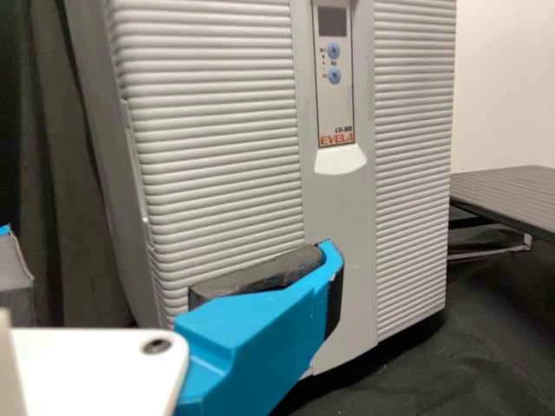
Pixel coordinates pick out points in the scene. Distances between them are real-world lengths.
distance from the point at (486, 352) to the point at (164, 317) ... 13.1 inches
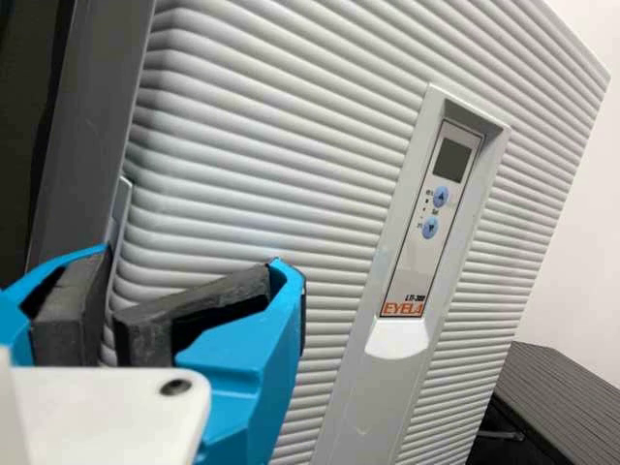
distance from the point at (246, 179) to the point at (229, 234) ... 0.9 inches
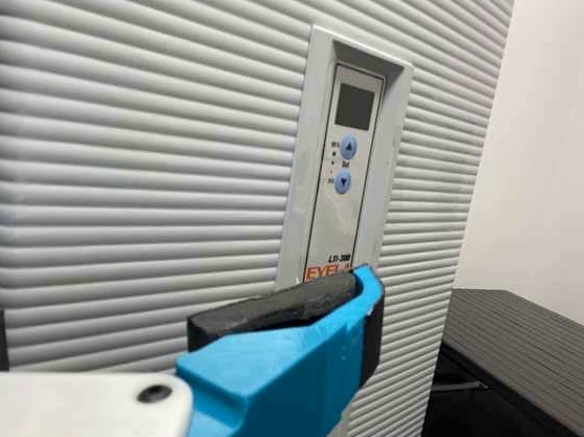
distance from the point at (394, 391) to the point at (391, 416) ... 0.8 inches
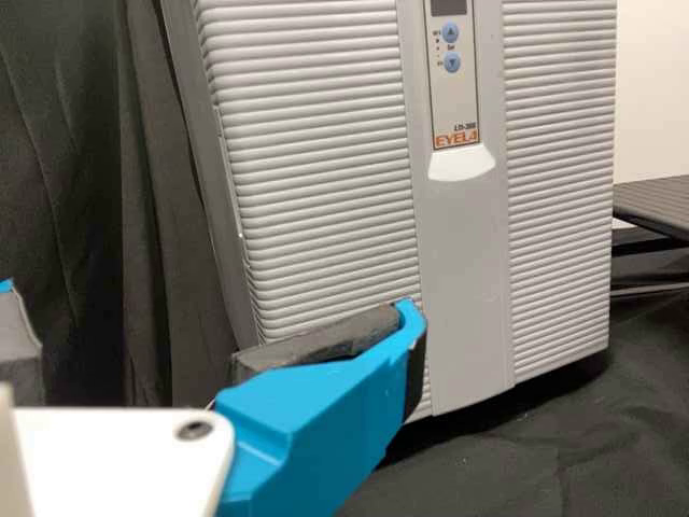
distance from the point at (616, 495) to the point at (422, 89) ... 12.2 inches
